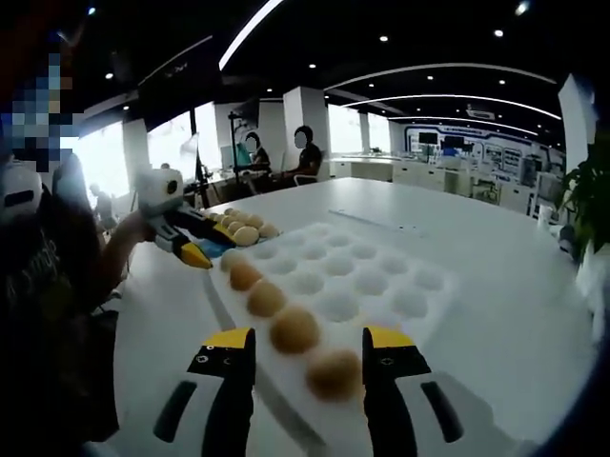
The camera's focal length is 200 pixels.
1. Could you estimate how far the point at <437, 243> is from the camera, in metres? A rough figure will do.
0.36
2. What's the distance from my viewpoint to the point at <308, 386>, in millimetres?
112
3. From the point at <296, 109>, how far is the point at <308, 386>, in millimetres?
4961
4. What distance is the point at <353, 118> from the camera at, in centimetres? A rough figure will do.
560
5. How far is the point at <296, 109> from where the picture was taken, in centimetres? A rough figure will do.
401
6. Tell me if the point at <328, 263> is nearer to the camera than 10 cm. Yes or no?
no
